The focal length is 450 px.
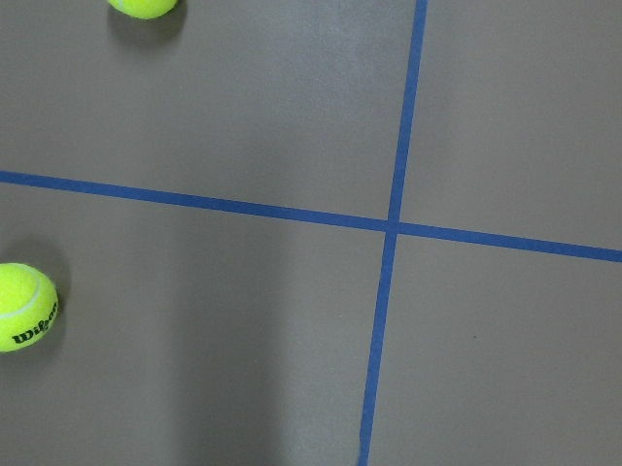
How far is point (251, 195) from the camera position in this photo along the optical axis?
39.1cm

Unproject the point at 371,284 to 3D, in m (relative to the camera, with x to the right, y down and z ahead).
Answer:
(0.052, 0.046, 0.388)

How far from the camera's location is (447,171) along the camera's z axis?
0.389 metres

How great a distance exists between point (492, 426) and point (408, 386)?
7.9 cm

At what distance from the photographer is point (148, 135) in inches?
15.46

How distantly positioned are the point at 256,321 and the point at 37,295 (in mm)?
171

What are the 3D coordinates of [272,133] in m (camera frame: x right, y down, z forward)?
(-0.034, -0.086, 0.392)

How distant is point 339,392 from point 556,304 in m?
0.201

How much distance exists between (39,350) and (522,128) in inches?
18.21

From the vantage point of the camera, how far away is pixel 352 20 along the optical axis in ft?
1.289

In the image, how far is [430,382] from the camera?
1.264 feet

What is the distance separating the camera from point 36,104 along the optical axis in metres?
0.395

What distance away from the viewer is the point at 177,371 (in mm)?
388

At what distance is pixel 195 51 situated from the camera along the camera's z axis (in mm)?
394

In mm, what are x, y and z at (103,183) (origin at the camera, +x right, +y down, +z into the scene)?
(-182, -42, 393)

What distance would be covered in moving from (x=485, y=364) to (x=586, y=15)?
31.7cm

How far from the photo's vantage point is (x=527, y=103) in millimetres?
389

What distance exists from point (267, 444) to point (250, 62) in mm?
332
